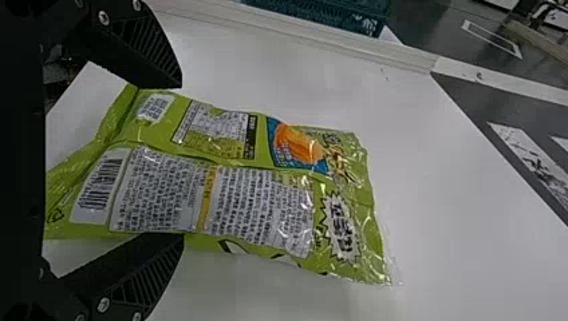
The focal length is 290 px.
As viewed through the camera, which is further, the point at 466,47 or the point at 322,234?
the point at 466,47

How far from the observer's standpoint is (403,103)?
0.49 metres

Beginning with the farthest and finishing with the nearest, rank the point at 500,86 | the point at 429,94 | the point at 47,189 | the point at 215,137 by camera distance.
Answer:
1. the point at 500,86
2. the point at 429,94
3. the point at 215,137
4. the point at 47,189

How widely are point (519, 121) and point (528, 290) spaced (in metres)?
3.12

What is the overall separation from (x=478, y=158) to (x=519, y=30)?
8308mm

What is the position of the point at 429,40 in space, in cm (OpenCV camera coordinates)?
(189.5, -160.0, 389.2)

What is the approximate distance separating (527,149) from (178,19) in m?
2.76

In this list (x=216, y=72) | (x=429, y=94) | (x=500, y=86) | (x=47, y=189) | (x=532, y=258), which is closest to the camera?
(x=47, y=189)

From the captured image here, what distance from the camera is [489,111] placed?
8.679ft

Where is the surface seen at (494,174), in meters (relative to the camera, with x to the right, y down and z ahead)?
(0.294, 0.022, 0.411)

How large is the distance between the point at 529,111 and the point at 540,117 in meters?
0.11

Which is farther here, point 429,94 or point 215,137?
point 429,94

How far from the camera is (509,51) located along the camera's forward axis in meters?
4.87

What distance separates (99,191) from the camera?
18.0cm

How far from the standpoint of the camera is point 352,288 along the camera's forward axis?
227 millimetres

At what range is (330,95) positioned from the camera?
1.444 ft

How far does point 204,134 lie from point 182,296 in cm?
12.1

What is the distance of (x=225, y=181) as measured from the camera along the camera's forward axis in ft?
0.64

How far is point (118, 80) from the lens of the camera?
327 millimetres

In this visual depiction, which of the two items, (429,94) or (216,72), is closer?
(216,72)

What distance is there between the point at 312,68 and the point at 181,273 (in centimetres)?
38.8

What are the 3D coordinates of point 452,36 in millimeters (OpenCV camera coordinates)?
(2519, -1892, 4446)

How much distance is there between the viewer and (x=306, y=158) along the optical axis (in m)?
0.25
